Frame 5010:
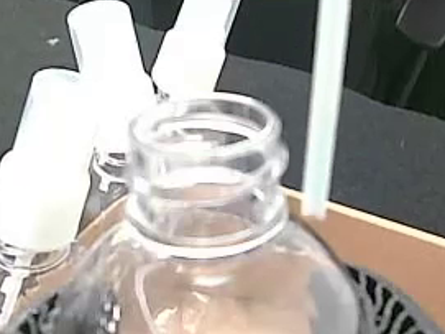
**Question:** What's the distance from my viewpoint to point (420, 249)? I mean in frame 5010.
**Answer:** About 0.292 m from the camera.

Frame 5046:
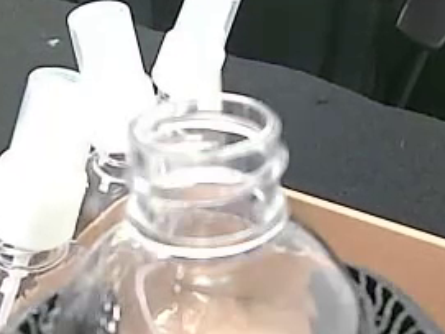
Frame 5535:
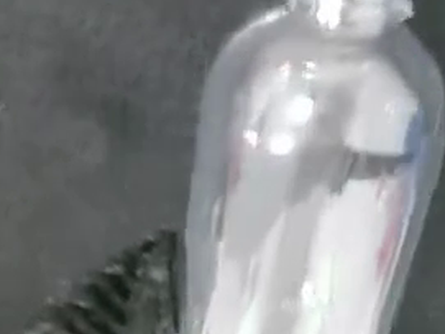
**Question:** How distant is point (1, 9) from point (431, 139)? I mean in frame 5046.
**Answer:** Just about 0.358 m.

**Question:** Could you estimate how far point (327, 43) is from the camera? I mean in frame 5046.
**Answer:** Somewhere near 0.809 m.

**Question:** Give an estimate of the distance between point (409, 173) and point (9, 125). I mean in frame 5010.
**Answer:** My estimate is 0.245 m.

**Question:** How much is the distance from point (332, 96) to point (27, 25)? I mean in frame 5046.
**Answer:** 0.249 m or so.

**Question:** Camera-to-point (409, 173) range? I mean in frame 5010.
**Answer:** Somewhere near 0.406 m.

